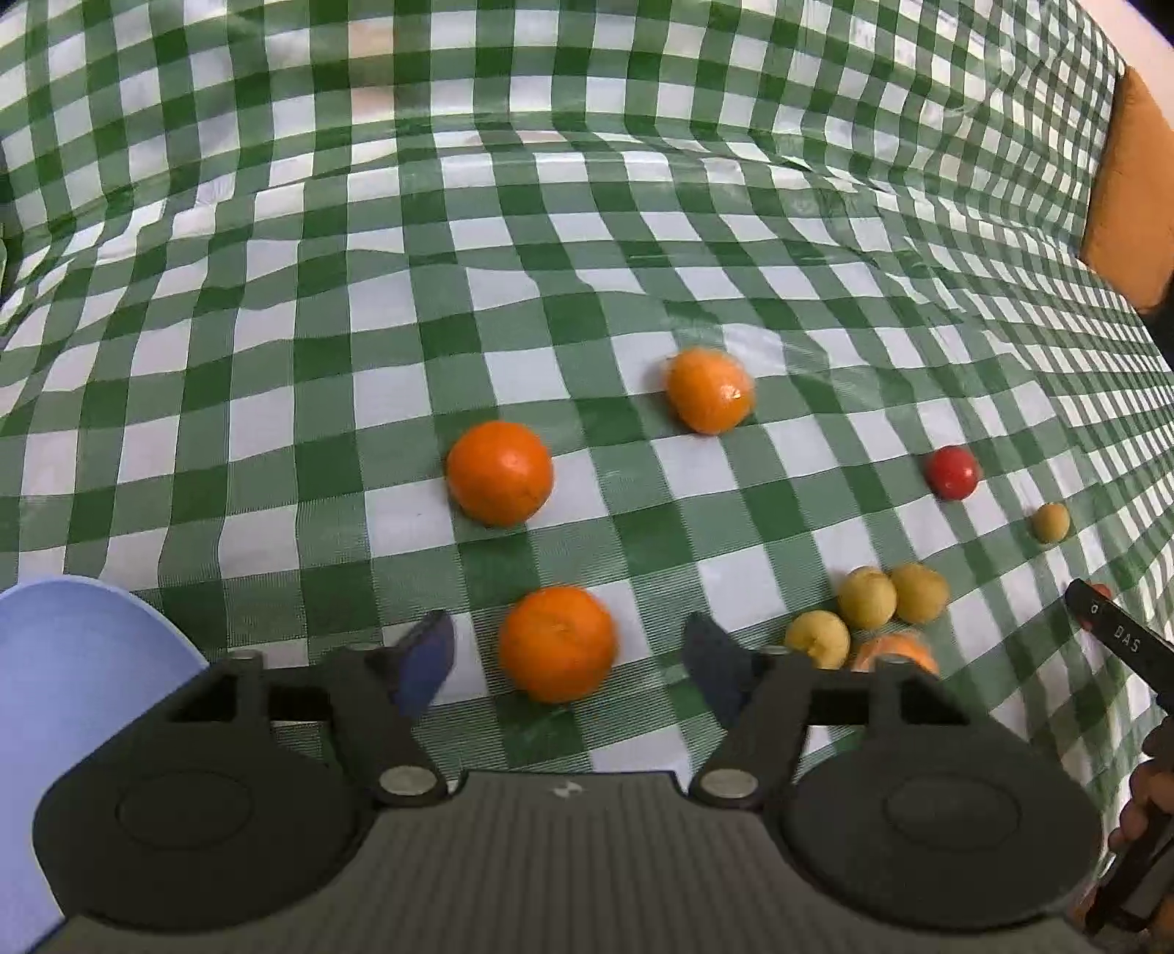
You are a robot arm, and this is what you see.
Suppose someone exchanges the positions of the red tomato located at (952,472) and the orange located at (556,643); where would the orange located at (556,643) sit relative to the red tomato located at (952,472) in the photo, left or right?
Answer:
right
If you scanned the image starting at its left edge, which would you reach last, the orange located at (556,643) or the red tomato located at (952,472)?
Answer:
the red tomato
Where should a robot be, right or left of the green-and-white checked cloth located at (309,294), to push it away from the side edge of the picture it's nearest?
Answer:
left
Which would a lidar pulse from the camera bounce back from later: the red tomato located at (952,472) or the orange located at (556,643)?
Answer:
the red tomato
